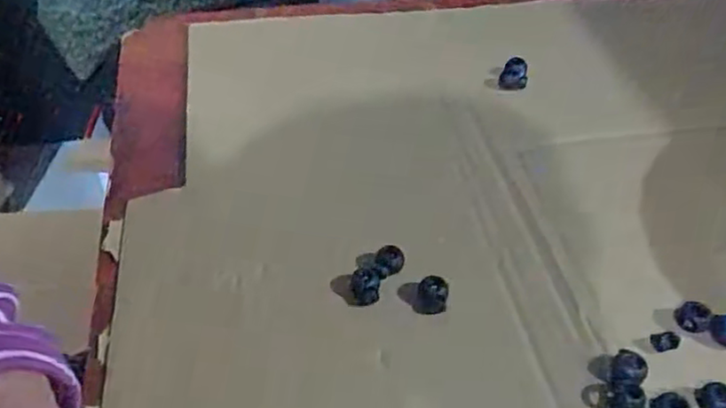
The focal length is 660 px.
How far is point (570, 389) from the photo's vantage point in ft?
1.009

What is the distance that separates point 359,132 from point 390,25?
0.122m

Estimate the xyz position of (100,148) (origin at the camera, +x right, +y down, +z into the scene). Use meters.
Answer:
(-0.368, -0.078, 0.920)

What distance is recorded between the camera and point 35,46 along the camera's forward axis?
88.1 centimetres

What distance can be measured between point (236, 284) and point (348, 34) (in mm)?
269

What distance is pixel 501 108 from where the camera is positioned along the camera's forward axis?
1.543 feet

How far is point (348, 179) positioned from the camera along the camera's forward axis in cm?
45.9

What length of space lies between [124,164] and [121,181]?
11 mm

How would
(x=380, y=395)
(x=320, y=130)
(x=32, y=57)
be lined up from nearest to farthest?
(x=380, y=395), (x=320, y=130), (x=32, y=57)

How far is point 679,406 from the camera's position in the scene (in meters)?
0.291

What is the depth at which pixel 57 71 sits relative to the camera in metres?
0.888

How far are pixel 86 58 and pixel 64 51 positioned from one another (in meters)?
0.033

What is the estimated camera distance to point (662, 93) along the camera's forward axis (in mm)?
462

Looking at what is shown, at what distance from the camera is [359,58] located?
0.525 m

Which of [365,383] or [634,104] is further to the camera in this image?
[634,104]

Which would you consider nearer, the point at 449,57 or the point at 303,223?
the point at 303,223

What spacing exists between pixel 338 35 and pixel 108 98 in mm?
490

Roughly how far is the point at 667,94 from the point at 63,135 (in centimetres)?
79.3

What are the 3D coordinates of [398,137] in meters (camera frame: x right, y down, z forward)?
(0.026, -0.049, 0.481)

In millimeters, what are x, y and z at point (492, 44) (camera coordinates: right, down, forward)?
(100, -124, 509)

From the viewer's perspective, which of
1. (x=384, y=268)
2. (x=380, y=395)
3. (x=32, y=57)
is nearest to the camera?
(x=380, y=395)

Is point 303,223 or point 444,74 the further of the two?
point 444,74

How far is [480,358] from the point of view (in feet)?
1.050
